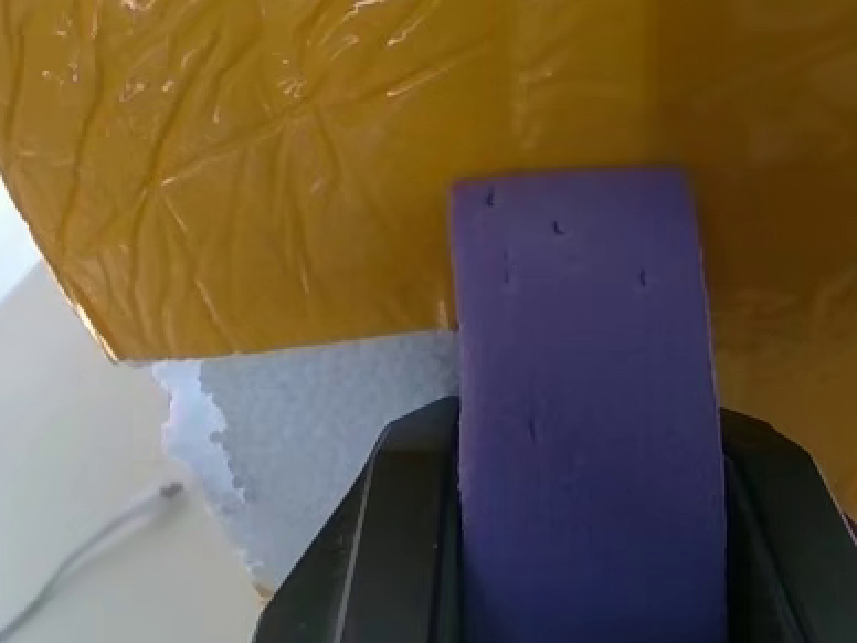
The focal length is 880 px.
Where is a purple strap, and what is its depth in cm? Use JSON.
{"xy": [575, 332], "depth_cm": 7.3}
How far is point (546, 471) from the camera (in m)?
0.07
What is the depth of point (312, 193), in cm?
8.6
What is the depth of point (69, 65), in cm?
8.1
